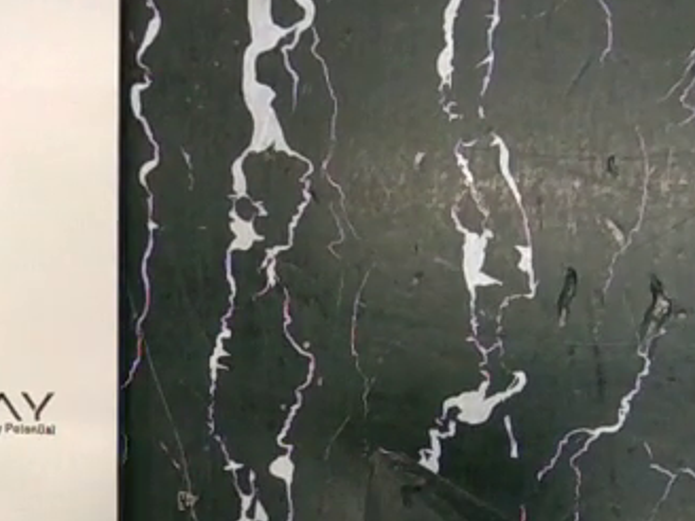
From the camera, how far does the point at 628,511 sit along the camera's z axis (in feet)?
0.813

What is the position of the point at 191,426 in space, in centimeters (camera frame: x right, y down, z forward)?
(-4.7, 5.0, 26.9)

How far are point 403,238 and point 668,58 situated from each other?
0.253 ft

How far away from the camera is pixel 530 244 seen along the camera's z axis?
256mm

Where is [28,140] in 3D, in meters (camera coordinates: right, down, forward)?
(-0.100, -0.038, 0.281)

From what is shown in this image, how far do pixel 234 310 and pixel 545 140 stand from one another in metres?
0.095

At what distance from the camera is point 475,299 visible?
0.846 feet

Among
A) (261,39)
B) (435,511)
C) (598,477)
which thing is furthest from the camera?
(261,39)

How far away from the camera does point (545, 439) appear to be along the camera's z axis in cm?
25.2

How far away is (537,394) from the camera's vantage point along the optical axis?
254mm

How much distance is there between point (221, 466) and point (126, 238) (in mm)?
75

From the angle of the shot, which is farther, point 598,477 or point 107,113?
point 107,113

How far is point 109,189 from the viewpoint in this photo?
275 millimetres

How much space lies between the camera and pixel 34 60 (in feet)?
0.924

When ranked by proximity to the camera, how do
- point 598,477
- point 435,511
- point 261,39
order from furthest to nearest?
point 261,39, point 598,477, point 435,511

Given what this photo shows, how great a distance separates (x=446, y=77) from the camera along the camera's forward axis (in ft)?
0.861

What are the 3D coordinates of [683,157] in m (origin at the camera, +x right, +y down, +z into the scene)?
(0.081, -0.024, 0.251)

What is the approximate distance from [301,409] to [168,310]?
5.0 cm

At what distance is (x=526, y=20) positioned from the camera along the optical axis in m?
0.260

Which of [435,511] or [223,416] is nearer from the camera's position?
[435,511]

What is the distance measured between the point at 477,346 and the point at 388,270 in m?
0.032
